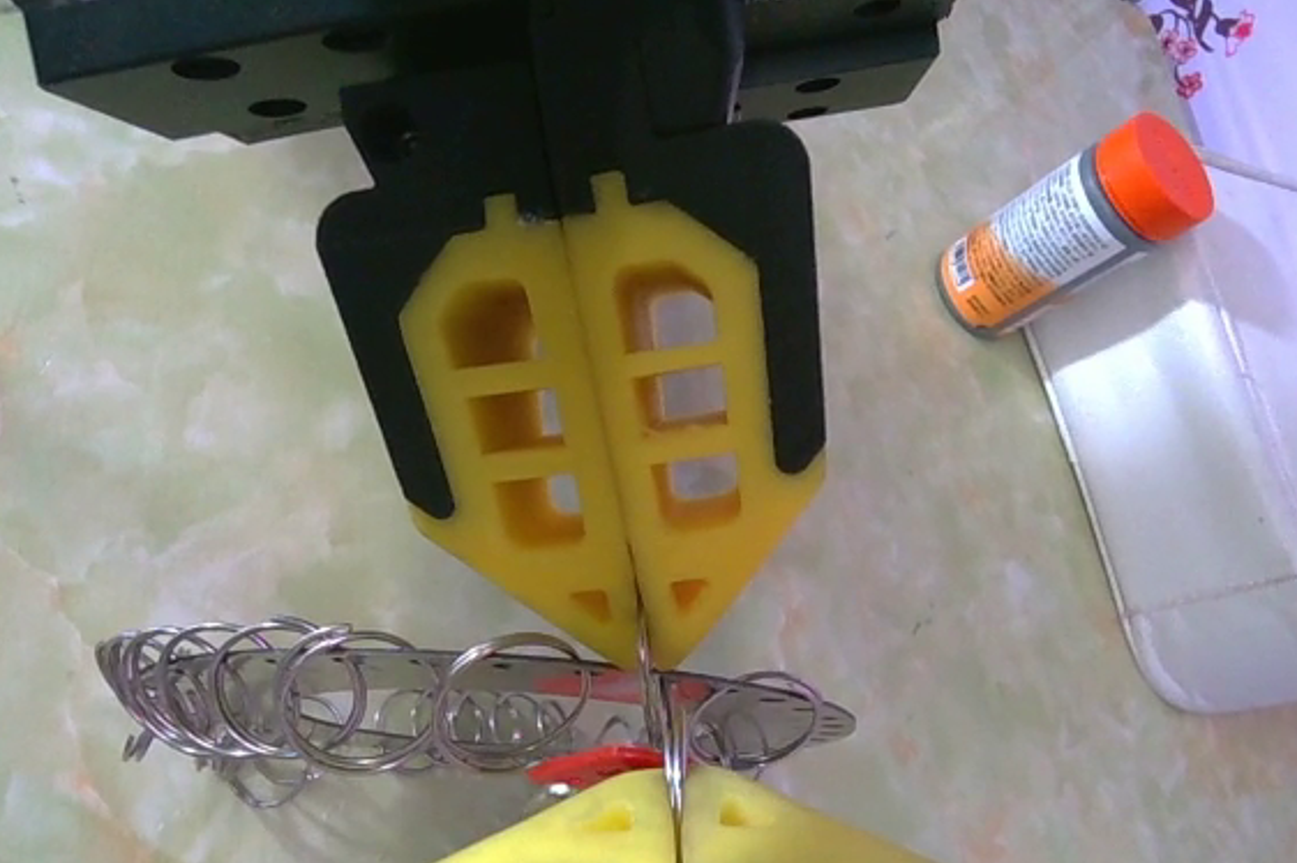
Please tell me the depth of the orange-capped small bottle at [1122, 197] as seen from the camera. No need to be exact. Around 36 centimeters.
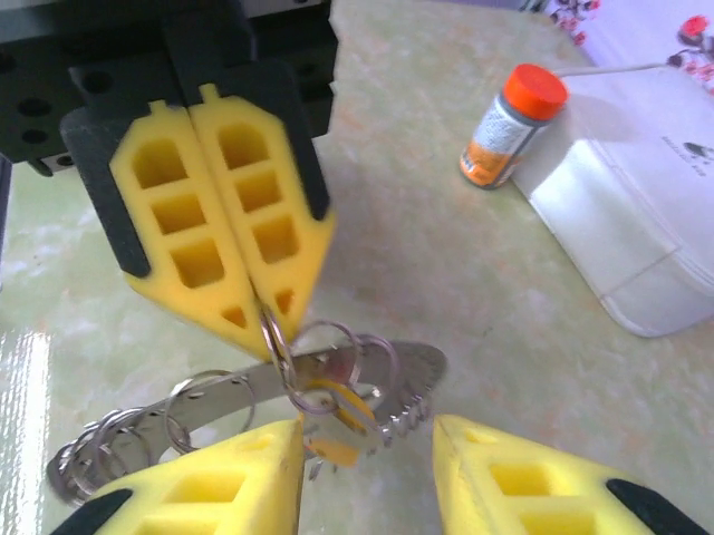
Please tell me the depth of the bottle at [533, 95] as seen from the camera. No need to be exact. Around 35 centimeters.
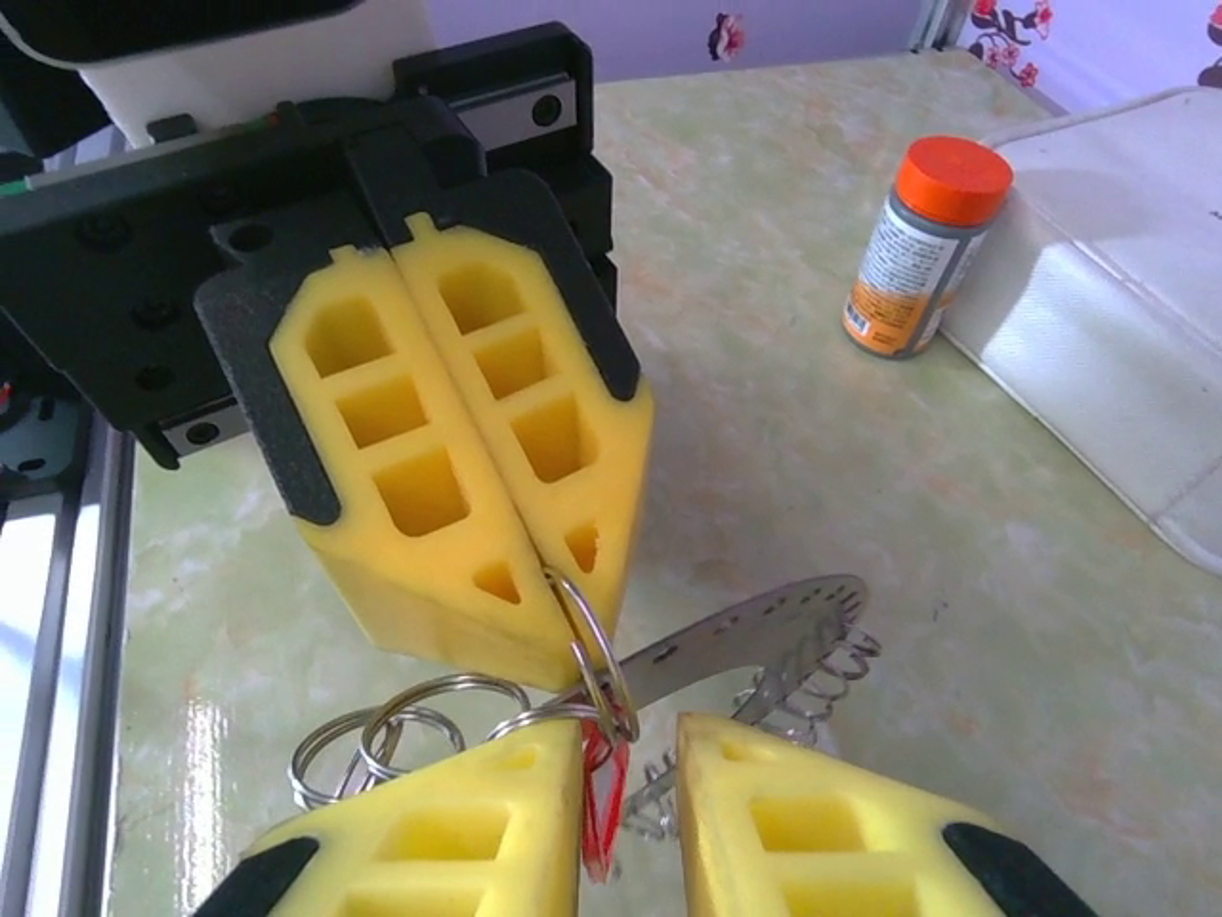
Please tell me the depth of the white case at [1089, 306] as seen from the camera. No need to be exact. Around 35 centimeters.
